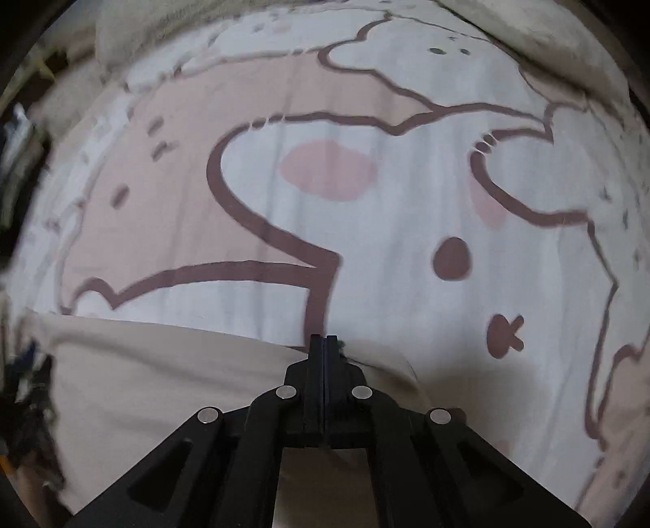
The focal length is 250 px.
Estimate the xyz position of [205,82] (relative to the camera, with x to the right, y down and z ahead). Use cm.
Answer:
(-13.6, -21.9, 19.0)

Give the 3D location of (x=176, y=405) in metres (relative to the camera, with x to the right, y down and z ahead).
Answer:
(-0.083, 0.070, 0.106)

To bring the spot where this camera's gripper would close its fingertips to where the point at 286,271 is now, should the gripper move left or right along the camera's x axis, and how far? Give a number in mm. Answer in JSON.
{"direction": "left", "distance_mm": 22}

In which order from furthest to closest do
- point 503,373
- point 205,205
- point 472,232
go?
point 205,205 > point 472,232 > point 503,373

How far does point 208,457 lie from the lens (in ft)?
0.167

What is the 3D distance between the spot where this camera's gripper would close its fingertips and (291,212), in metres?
0.077

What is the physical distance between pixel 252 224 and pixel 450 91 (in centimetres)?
19.8

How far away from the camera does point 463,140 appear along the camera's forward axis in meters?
0.136

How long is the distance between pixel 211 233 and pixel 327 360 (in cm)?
10.1

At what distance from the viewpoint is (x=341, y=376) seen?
0.091 meters

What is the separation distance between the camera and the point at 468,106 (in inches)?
5.69

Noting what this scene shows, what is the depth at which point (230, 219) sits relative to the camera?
0.140 m

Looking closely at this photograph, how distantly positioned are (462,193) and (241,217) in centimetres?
13.3

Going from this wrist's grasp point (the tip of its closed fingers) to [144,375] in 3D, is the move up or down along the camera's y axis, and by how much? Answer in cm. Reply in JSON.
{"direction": "down", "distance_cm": 2.2}

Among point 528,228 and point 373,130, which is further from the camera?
point 373,130

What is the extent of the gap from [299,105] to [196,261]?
0.461 feet

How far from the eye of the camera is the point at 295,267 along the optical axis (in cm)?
12.8

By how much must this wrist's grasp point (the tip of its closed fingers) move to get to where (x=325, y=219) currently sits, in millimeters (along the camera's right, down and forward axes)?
(-2, -68, 4)

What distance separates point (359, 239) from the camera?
0.417 feet

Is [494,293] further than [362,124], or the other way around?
[362,124]

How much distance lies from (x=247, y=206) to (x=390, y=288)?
0.311 ft

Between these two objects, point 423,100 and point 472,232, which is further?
point 423,100

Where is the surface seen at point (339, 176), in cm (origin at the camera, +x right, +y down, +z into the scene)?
(0.7, -6.1, 14.0)

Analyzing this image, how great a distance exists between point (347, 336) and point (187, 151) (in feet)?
0.612

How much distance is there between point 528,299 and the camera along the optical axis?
0.107 m

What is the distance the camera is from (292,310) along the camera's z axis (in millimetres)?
122

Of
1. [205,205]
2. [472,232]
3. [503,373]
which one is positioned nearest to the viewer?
[503,373]
